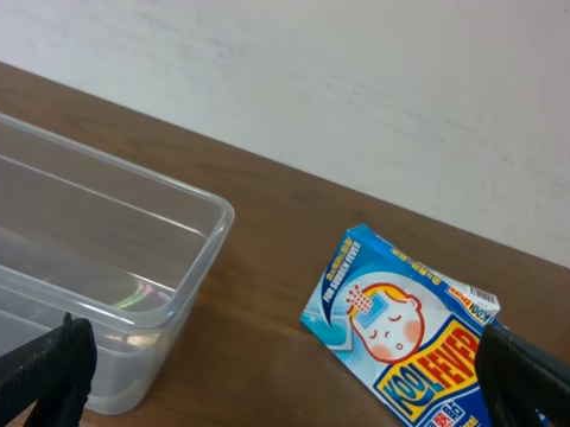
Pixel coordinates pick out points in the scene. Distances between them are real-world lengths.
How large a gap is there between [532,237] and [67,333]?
708 mm

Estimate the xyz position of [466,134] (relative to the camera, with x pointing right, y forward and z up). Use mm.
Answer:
(266, 563, 116)

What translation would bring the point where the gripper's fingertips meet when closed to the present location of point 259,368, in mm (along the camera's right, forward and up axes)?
(-19, 194, -82)

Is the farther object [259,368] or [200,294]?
[200,294]

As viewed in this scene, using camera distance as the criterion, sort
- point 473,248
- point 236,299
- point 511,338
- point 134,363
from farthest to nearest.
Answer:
1. point 473,248
2. point 236,299
3. point 134,363
4. point 511,338

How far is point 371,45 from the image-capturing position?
20.51 inches

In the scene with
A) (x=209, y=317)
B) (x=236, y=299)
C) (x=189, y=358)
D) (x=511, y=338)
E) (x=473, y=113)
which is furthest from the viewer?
(x=473, y=113)

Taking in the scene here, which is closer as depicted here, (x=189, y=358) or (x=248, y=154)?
(x=189, y=358)

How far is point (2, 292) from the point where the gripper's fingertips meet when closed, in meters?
0.154

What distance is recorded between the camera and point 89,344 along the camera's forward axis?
9.4cm

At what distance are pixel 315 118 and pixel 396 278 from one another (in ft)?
1.172

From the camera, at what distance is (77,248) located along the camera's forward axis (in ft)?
1.077

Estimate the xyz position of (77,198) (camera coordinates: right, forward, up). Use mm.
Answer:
(-164, 303, 12)

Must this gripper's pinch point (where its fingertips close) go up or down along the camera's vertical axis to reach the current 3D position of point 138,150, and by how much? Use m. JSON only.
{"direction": "up", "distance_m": 0.118}

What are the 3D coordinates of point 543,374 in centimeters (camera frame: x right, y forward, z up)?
(4.8, 7.1, -3.0)

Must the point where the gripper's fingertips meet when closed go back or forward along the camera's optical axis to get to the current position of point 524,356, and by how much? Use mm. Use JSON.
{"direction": "back", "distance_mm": 18}

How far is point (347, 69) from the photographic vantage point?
539 millimetres

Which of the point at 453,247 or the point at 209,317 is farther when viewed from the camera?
the point at 453,247

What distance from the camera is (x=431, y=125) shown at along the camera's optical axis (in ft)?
1.846

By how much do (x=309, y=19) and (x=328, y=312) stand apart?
39.5cm

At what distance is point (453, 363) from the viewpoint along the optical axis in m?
0.257

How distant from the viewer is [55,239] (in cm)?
32.8

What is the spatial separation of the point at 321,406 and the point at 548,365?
0.776 feet

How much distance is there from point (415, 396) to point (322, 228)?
0.249 meters

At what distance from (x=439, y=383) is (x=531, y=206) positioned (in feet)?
1.507

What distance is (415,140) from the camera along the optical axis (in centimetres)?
57.7

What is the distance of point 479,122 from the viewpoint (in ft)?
1.813
